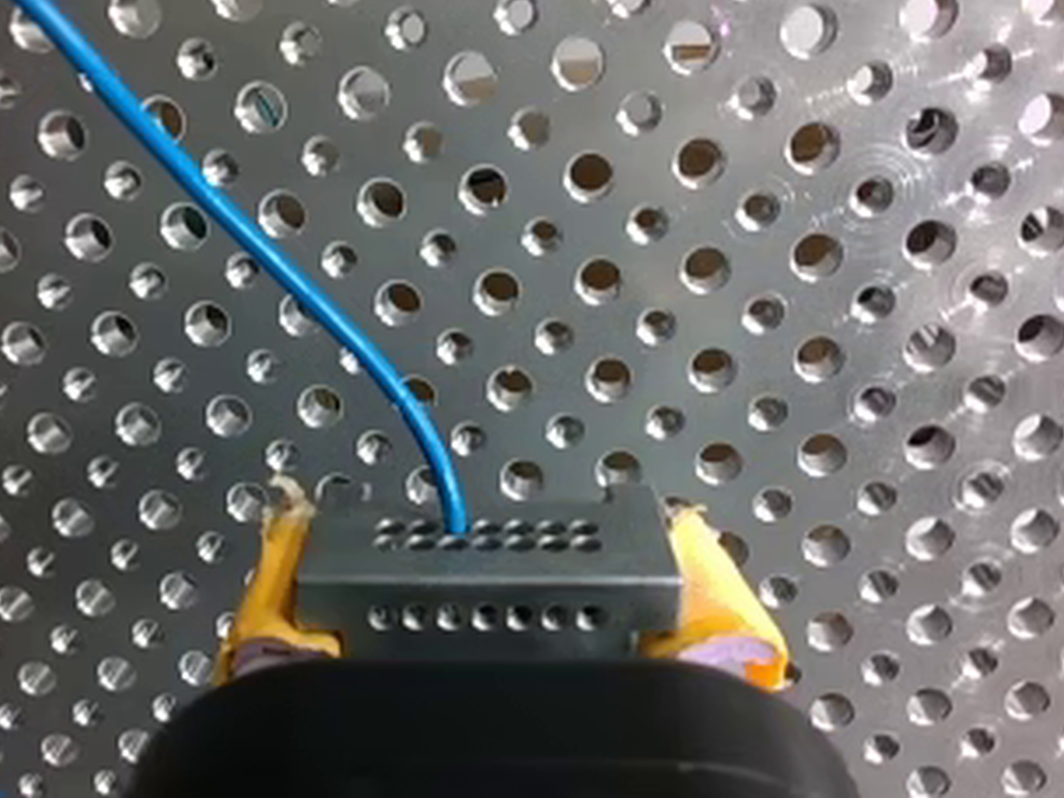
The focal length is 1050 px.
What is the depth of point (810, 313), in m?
0.20
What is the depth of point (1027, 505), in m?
0.21
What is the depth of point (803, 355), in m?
0.21
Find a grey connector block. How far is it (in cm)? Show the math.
Pixel: (551, 586)
Edges: (299, 572), (677, 572)
Apparent size = 677 - 299 = 378 px
True size ~ 4.0 cm
Distance = focal length * true size / apparent size = 1050 * 4.0 / 378 = 11.1 cm
